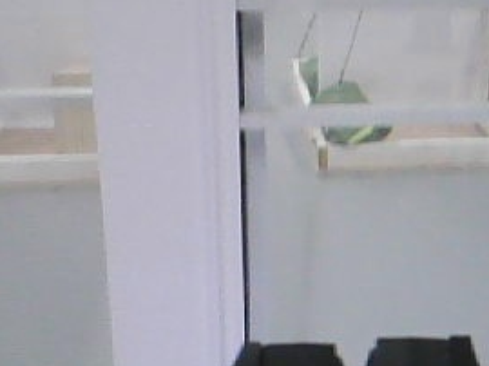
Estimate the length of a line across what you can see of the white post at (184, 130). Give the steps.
Actual span ≈ 7.5 cm
Edge pixels: (97, 135), (238, 127)
Span in the image = √((238 - 97)² + (135 - 127)²) = 141 px
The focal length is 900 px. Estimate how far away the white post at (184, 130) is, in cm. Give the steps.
Depth = focal length × actual span / span in the image = 900 × 7.5 / 141 = 47.9 cm
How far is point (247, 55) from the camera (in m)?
0.492
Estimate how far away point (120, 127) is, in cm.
48.2
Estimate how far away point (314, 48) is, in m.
0.507
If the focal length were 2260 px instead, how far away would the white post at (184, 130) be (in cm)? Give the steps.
Depth = focal length × actual span / span in the image = 2260 × 7.5 / 141 = 120.2 cm
